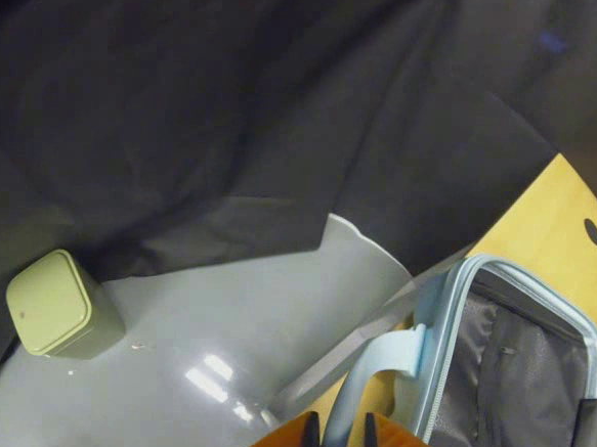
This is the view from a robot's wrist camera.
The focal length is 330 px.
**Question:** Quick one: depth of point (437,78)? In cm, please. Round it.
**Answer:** 56 cm

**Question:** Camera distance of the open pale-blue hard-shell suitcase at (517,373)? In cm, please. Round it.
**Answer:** 18 cm

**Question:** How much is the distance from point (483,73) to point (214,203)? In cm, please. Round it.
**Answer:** 65 cm

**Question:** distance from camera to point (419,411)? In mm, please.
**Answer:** 131 mm

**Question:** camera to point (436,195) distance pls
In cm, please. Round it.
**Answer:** 78 cm

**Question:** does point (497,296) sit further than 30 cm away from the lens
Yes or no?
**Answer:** no

